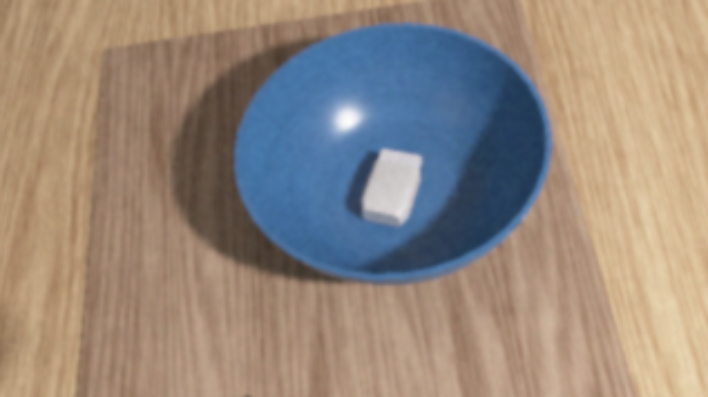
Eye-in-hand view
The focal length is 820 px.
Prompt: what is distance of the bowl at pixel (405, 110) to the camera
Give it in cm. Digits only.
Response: 49.2

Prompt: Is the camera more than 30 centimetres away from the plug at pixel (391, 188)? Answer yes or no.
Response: yes

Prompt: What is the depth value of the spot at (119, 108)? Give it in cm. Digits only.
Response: 54.0

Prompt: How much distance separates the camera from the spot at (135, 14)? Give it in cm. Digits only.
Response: 59.0

